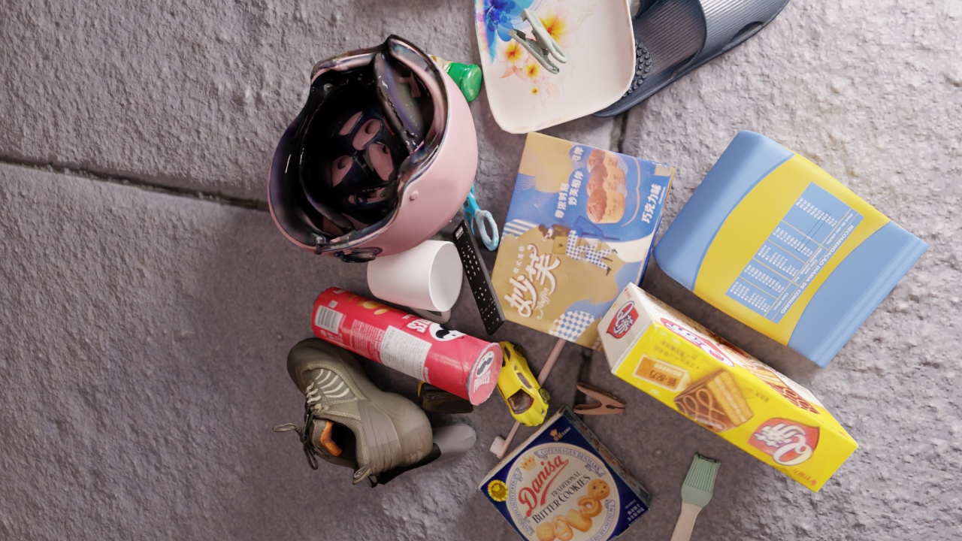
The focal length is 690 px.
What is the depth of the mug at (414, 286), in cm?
81.8
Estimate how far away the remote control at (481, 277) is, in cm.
75.8
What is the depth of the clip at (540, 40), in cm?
71.0
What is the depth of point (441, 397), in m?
0.80
